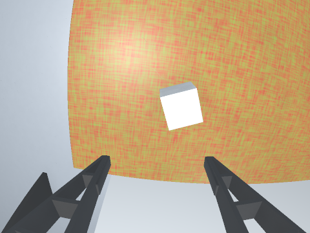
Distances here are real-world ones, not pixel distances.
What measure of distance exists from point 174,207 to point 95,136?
0.55 meters

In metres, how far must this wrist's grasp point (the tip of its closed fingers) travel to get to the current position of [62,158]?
1.59

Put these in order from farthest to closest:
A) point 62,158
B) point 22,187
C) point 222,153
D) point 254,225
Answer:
point 22,187 → point 62,158 → point 254,225 → point 222,153

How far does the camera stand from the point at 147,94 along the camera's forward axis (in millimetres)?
254

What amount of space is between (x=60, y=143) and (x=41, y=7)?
3.557ft

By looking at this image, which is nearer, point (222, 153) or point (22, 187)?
point (222, 153)

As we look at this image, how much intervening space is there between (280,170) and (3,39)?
6.046 feet

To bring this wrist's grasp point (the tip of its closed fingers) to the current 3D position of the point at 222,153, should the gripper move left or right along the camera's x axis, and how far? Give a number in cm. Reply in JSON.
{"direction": "right", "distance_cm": 11.3}

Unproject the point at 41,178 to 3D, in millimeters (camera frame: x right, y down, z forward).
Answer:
(-1082, 583, 1417)

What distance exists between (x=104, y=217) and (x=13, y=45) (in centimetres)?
141.3

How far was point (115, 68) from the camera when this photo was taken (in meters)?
0.24

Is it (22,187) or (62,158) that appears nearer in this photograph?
(62,158)

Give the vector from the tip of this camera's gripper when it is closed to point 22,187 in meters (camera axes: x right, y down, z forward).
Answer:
(-1.555, 0.798, 1.508)

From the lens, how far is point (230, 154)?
29.1cm

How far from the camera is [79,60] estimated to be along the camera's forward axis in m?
0.24

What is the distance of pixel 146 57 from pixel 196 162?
18.8 cm

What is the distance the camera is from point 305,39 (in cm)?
21.2

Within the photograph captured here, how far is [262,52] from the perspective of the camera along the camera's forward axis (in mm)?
226

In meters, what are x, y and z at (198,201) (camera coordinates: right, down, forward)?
(0.185, 0.368, 0.712)

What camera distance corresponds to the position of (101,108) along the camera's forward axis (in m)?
0.26

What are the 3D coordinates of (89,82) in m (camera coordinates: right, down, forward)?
(-0.094, -0.049, 0.248)

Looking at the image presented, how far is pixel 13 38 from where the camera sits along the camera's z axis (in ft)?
3.40

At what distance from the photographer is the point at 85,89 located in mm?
252

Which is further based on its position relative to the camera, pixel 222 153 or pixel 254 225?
pixel 254 225

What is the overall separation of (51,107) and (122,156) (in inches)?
48.28

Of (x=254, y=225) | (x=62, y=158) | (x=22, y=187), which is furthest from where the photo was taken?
(x=22, y=187)
